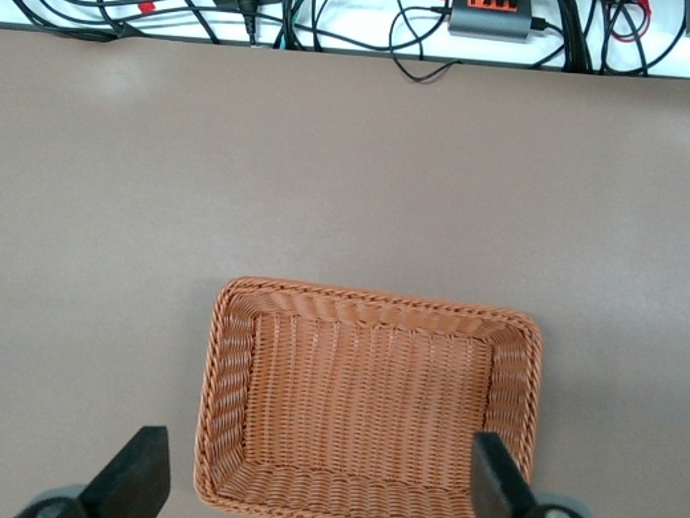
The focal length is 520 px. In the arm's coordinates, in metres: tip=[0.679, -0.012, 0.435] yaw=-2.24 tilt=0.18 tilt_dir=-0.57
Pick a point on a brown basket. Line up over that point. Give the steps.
Brown basket: pixel (346, 399)
Spot straight below the gripper: (353, 352)
Error right in the picture ≈ -0.009 m
Error up in the picture ≈ -0.053 m
Picture right, in the arm's axes = (cos(yaw), sin(yaw)) = (cos(-2.24), sin(-2.24)) = (-0.620, -0.784)
Picture up, in the arm's axes = (-sin(yaw), cos(yaw)) = (0.784, -0.620)
Move = error right * picture right + error up * picture up = -0.009 * (-0.620, -0.784) + (-0.053) * (0.784, -0.620) = (-0.036, 0.040) m
Goal = tip + move = (0.679, -0.012) + (-0.036, 0.040) = (0.643, 0.028) m
Distance to move = sqrt((-0.036)^2 + 0.040^2) = 0.054 m
Lined up before the move (within 0.02 m)? 0.054 >= 0.02, so no
